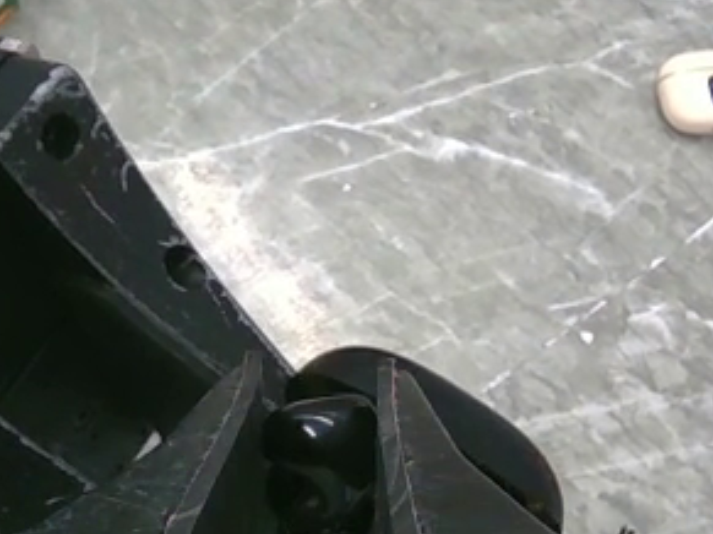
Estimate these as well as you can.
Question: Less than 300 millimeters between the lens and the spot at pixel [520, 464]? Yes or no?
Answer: yes

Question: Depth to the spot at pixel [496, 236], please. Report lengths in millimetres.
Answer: ~496 millimeters

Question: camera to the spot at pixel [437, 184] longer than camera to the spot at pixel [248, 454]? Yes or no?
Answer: yes

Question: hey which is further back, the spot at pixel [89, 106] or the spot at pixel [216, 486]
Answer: the spot at pixel [89, 106]

